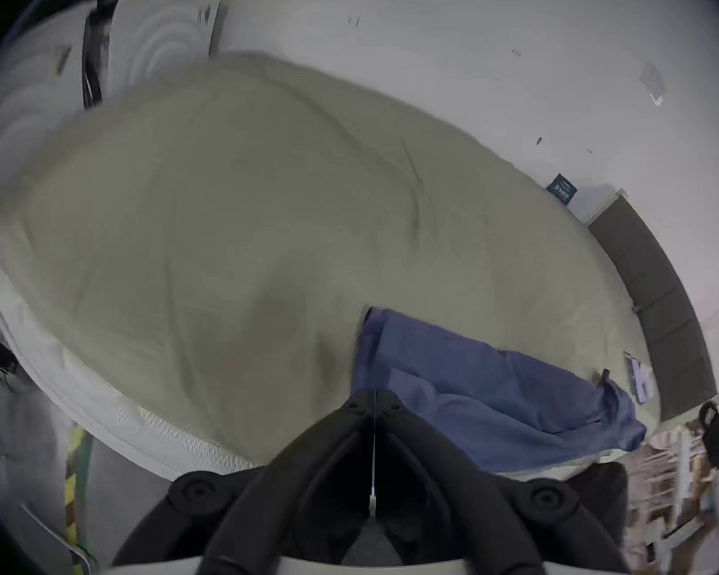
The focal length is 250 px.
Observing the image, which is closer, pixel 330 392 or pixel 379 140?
pixel 330 392

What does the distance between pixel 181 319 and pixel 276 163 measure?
244 mm

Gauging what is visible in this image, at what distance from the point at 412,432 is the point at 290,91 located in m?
0.717

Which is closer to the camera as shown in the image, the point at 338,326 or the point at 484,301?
the point at 338,326

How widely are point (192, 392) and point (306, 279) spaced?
0.472 feet

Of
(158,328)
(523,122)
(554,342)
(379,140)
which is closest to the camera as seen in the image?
(158,328)

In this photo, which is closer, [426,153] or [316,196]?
[316,196]

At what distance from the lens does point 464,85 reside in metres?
0.766

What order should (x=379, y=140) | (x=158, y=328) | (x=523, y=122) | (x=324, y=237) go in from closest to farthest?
1. (x=158, y=328)
2. (x=324, y=237)
3. (x=379, y=140)
4. (x=523, y=122)

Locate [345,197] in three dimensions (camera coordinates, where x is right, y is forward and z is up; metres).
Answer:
(-0.019, 0.322, 0.120)

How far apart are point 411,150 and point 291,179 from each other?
0.320 metres

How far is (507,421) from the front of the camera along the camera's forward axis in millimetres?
207

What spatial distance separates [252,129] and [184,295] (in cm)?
31.5

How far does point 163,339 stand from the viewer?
0.165m

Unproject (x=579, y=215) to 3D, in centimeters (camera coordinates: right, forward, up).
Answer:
(128.1, 105.7, 43.0)

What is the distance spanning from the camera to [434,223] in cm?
36.2

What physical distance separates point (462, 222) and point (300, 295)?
12.12 inches

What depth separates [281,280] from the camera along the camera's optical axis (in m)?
0.228

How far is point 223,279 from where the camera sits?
0.681ft

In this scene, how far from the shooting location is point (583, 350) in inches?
14.25

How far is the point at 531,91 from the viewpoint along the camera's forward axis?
2.248ft

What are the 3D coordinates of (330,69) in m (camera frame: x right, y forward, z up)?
(-0.144, 0.812, 0.933)

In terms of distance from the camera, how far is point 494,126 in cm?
87.0
